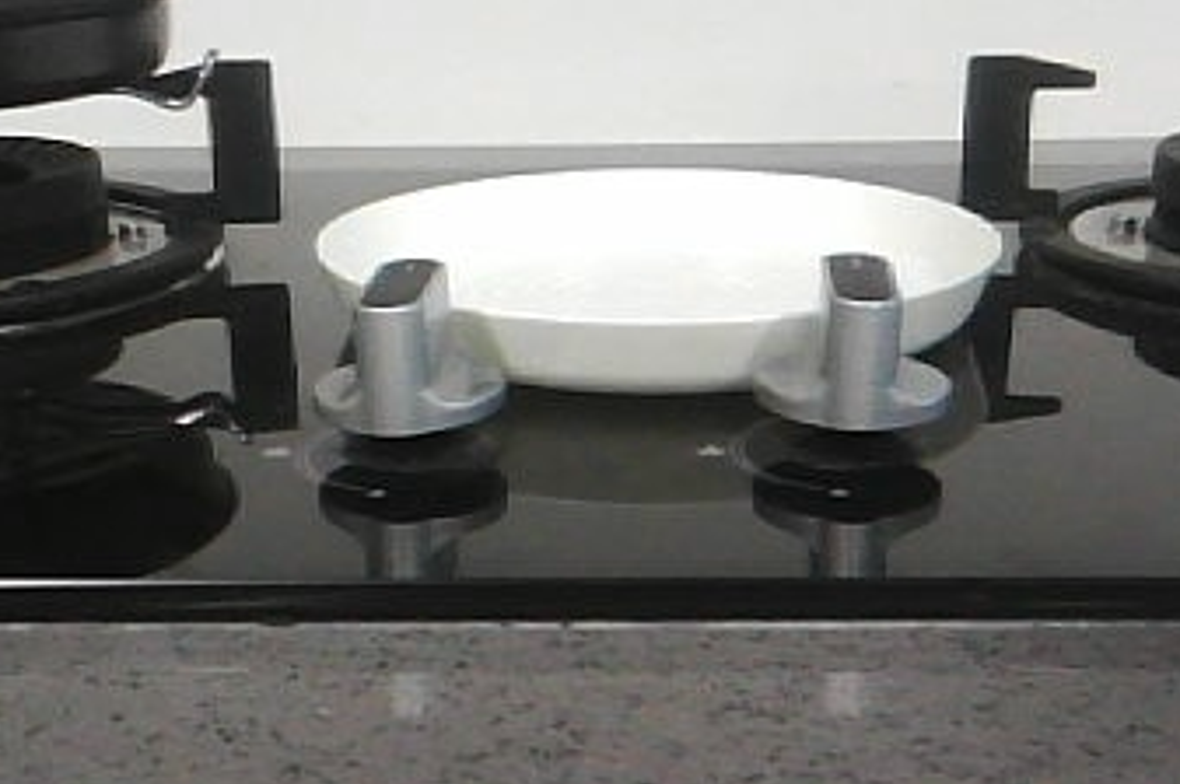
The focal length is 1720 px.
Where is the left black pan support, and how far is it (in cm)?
(166, 292), 49.3 cm
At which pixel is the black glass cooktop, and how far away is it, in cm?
(271, 449), 84.2 cm
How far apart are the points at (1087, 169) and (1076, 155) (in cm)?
0.8
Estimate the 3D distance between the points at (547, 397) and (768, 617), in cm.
11.7
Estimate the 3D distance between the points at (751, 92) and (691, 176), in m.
0.246
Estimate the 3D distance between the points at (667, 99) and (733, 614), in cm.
52.1
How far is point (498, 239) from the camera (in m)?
0.537
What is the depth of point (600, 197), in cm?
55.0
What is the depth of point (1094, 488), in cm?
83.8
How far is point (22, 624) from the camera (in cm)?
31.2
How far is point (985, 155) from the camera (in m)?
0.530
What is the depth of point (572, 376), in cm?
39.7
